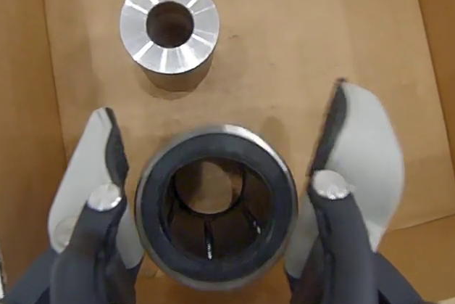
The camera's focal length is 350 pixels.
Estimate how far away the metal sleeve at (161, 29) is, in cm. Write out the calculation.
Actual size ≈ 3.7 cm
Edge pixels: (120, 16), (215, 47)
Apparent size = √((215 - 120)² + (47 - 16)²) = 100 px
Distance = focal length · actual size / apparent size = 350 · 3.7 / 100 = 12.9 cm
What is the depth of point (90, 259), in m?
0.072
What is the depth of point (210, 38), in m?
0.129
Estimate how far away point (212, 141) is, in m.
0.107
